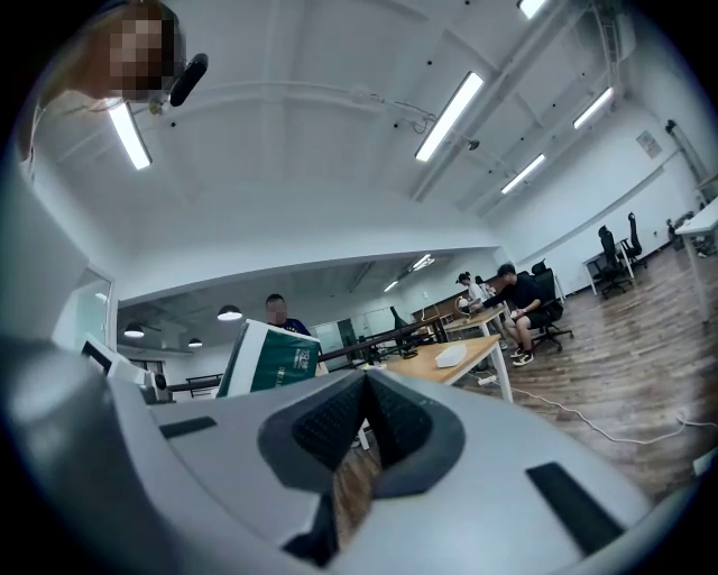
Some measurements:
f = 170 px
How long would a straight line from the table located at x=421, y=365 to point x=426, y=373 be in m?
around 0.21 meters
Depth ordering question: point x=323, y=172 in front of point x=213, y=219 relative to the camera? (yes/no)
no
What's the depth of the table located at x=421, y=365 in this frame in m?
around 1.10 meters
